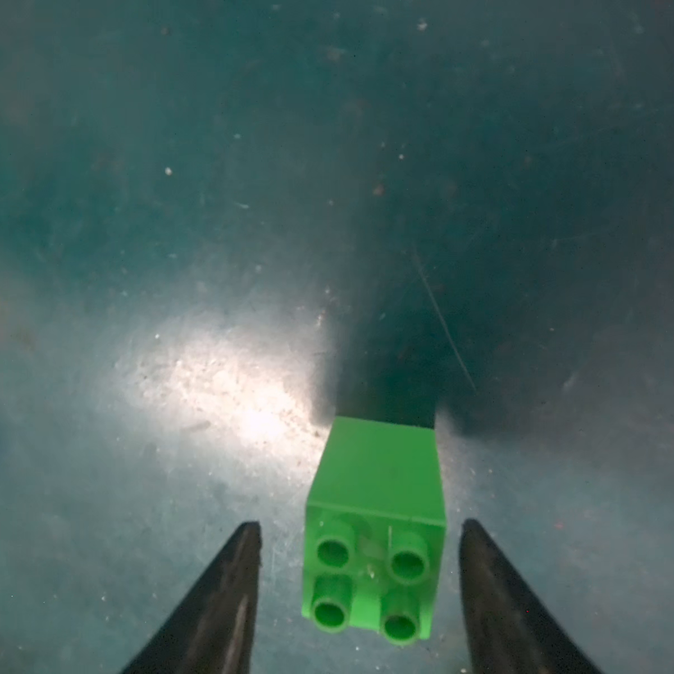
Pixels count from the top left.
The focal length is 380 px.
Edge to edge, the green brick spans 1.2 inches.
